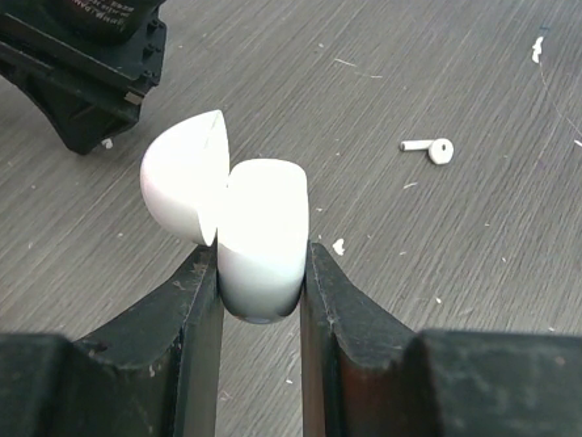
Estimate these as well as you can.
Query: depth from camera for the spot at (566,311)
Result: approximately 29.3 cm
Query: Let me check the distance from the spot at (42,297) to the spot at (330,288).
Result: approximately 23.4 cm
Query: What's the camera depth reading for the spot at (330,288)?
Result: approximately 10.6 cm
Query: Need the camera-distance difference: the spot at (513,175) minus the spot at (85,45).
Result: approximately 9.9 cm
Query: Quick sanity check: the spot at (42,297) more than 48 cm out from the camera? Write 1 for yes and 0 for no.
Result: 0
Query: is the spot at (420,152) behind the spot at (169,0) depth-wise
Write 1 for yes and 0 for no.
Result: 0
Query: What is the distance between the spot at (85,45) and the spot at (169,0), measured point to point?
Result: approximately 19.8 cm
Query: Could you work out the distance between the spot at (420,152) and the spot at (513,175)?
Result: approximately 6.0 cm
